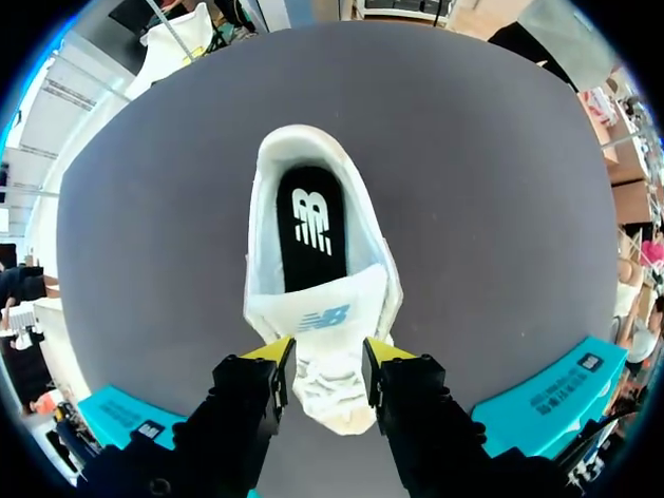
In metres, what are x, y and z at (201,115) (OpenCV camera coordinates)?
(-0.191, -0.198, 0.243)

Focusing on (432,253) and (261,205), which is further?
(432,253)

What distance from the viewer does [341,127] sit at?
0.761 ft

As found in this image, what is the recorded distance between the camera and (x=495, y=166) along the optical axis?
220 mm

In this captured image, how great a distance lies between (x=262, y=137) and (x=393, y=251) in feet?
0.663

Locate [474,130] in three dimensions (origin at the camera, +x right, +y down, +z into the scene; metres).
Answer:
(0.190, -0.159, 0.222)

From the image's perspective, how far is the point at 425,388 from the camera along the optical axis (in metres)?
0.063

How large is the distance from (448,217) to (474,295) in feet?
0.320

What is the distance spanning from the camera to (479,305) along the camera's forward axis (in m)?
0.220

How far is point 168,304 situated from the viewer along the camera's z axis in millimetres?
242

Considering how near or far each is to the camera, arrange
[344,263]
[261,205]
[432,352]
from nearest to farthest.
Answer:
[261,205] → [344,263] → [432,352]

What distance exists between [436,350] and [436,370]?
188 millimetres

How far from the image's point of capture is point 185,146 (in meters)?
0.244

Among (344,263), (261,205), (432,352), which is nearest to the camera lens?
(261,205)

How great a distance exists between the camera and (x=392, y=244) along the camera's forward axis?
0.745ft

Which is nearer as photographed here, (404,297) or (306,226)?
(306,226)

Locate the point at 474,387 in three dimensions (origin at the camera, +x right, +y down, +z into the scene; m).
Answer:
(0.198, 0.191, 0.217)

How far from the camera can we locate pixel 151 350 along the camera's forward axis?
24.5cm

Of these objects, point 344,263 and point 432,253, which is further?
point 432,253

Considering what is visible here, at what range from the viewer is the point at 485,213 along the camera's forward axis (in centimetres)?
22.1

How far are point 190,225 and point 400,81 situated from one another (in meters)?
0.334

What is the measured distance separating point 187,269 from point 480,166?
0.394 meters

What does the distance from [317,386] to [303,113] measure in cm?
28.4
